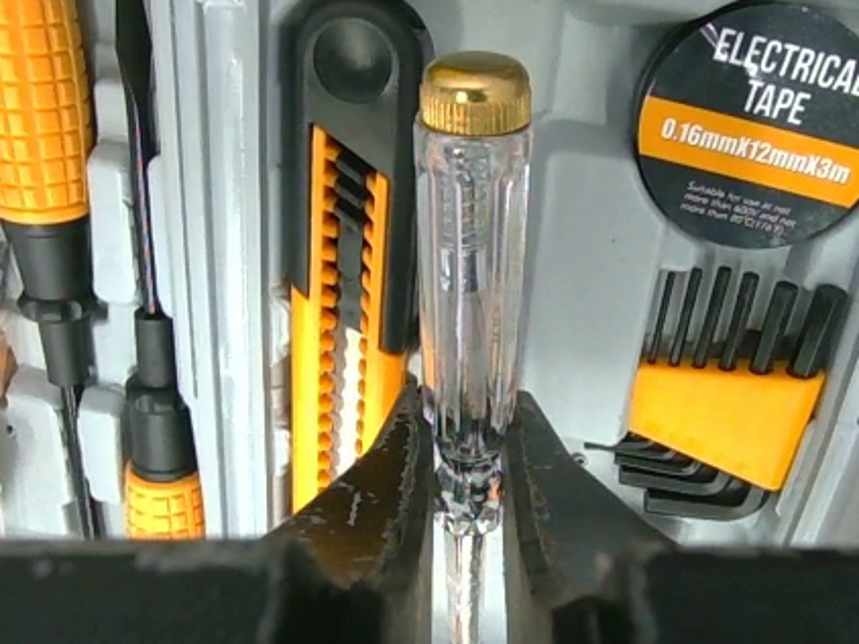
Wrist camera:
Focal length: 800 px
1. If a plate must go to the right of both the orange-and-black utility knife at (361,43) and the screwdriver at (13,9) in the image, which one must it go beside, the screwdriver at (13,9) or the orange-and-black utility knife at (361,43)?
The orange-and-black utility knife.
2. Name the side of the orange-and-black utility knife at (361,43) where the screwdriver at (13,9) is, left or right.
Left.
